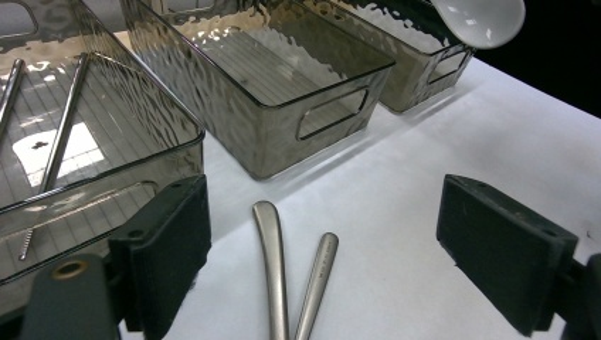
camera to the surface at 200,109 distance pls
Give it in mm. 279 mm.
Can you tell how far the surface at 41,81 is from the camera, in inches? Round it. 12 in.
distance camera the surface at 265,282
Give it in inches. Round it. 8 in.
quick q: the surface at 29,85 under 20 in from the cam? Yes.
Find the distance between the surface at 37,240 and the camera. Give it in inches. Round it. 8 in.
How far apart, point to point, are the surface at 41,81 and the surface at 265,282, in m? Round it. 0.29 m.
